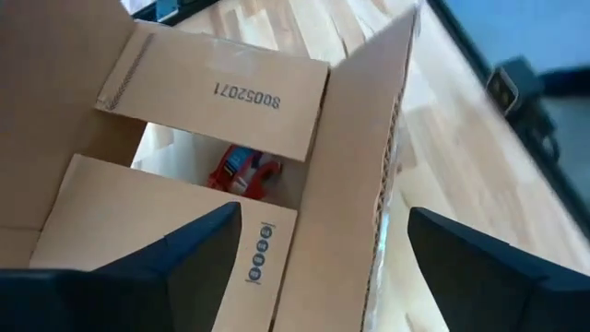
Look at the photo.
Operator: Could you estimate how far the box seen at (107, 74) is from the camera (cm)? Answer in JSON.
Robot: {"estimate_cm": 27}
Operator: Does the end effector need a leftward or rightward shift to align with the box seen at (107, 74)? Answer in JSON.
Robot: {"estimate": "left"}
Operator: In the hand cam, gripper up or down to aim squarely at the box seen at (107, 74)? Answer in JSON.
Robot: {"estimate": "up"}
